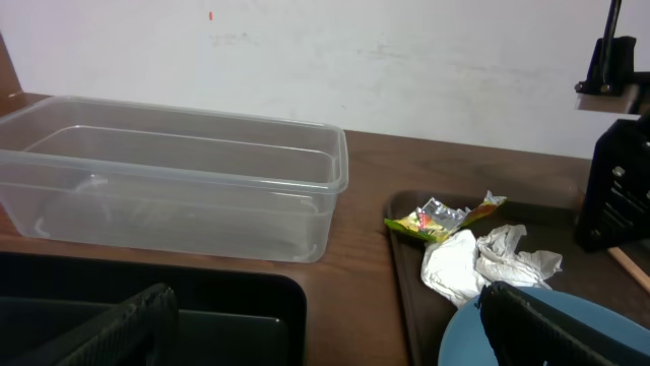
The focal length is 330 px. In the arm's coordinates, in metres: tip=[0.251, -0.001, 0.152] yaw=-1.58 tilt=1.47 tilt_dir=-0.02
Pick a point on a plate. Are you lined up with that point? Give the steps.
Plate: at (465, 350)
Where the gripper would land if it went straight down: below the image
Gap right in the image ≈ 0.120 m
Gap up in the image ≈ 0.075 m
Image right, in the arm's axes = (cos(yaw), sin(yaw)) = (cos(-1.58), sin(-1.58)) = (-0.009, -1.000)
Image up, in the arm's axes = (-sin(yaw), cos(yaw)) = (1.000, -0.009)
Move = gap right * image right + gap up * image up = 0.120 * (-0.009, -1.000) + 0.075 * (1.000, -0.009) = (0.074, -0.121) m
Goal = tip + move = (0.251, -0.001) + (0.074, -0.121) = (0.325, -0.122) m
Length of the move = sqrt(0.074^2 + (-0.121)^2) = 0.142 m
Lined up (within 0.02 m)? 0.142 >= 0.02, so no
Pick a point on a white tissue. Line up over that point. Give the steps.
White tissue: at (457, 272)
Where the gripper would land if it went straight down: below the image
Gap right in the image ≈ 0.142 m
Gap up in the image ≈ 0.154 m
Image right, in the arm's axes = (cos(yaw), sin(yaw)) = (cos(-1.58), sin(-1.58)) = (-0.009, -1.000)
Image up, in the arm's axes = (-sin(yaw), cos(yaw)) = (1.000, -0.009)
Move = gap right * image right + gap up * image up = 0.142 * (-0.009, -1.000) + 0.154 * (1.000, -0.009) = (0.153, -0.143) m
Goal = tip + move = (0.251, -0.001) + (0.153, -0.143) = (0.404, -0.144) m
Length of the move = sqrt(0.153^2 + (-0.143)^2) = 0.209 m
Lined up before the move (within 0.02 m)? 0.209 >= 0.02, so no
